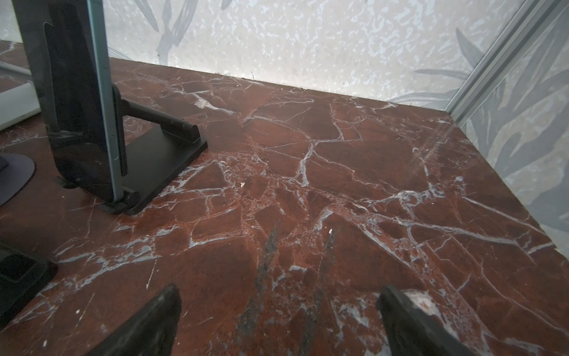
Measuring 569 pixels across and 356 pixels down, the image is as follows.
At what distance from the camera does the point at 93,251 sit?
161mm

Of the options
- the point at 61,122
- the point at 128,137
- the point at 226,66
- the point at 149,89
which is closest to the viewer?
the point at 61,122

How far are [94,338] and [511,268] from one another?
349 millimetres

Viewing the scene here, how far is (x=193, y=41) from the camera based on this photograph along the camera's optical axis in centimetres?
38.6

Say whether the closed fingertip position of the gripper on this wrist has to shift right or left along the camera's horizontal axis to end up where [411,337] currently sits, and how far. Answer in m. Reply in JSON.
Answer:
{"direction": "right", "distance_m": 0.050}

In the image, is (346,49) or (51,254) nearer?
(51,254)

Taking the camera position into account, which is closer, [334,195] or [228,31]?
[334,195]

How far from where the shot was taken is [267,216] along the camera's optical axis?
0.197 metres

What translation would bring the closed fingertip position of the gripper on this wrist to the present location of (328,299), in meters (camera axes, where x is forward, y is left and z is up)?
(0.063, -0.041, -0.037)

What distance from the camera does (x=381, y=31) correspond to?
13.61 inches

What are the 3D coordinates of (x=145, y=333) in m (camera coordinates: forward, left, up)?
(0.070, 0.046, -0.050)

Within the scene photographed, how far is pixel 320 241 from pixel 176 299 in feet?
0.424

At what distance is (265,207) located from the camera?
0.204 meters

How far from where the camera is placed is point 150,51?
0.405 m

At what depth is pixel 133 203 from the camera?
0.589 feet

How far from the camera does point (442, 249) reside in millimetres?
197

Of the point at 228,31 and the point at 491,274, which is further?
the point at 228,31

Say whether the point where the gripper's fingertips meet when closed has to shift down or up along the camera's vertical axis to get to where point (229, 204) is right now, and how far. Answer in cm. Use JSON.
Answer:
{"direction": "up", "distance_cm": 2.7}

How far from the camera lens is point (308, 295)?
0.157 m

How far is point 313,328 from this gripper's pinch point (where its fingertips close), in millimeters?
75

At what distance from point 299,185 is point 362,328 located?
0.429ft

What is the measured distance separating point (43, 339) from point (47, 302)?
22 millimetres

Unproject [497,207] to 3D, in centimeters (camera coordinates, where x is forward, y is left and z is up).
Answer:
(24.0, -26.6, -3.2)

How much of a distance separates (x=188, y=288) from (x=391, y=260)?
17.5 centimetres

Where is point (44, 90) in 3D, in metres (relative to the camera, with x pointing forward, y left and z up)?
(0.145, 0.168, 0.060)

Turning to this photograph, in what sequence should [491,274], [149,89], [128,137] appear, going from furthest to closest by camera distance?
[149,89] > [128,137] > [491,274]

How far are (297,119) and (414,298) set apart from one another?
24.7 centimetres
